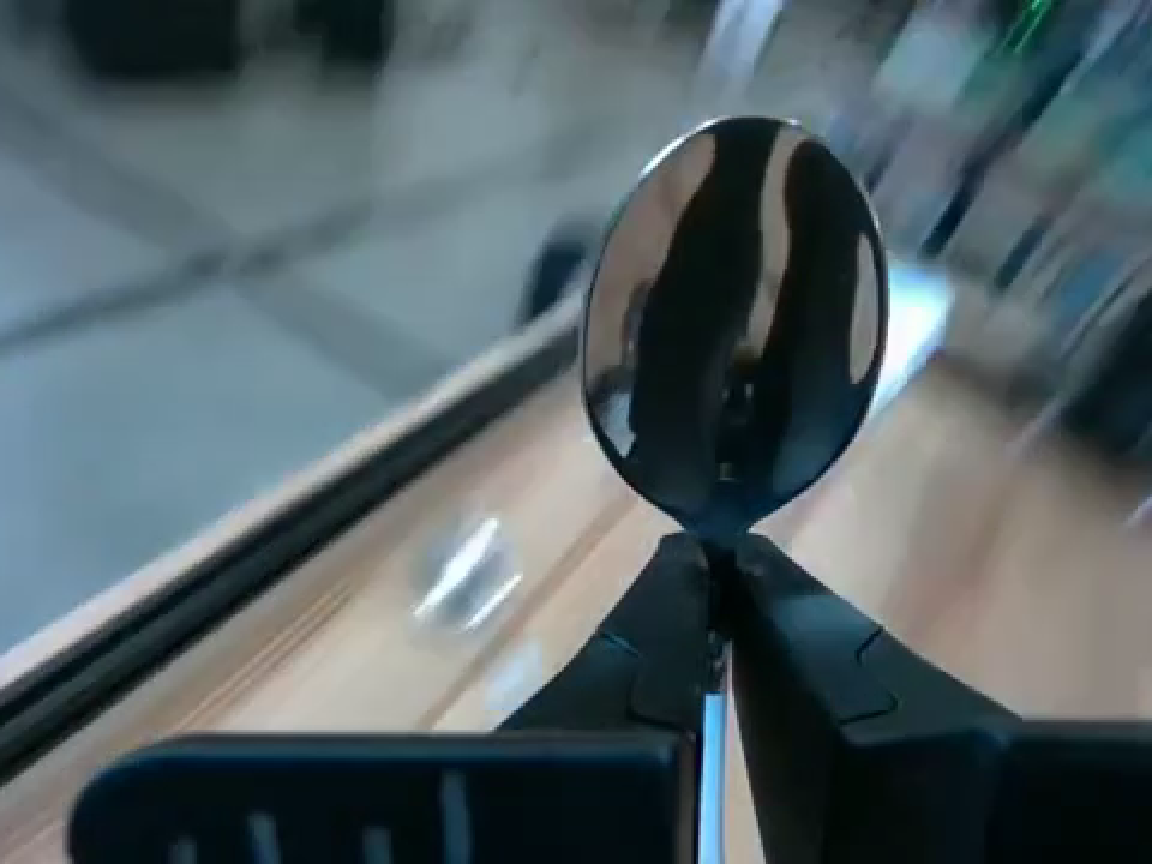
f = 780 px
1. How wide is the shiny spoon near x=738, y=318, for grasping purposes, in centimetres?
roughly 4.4 centimetres
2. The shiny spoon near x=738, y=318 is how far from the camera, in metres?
roughly 0.094 metres
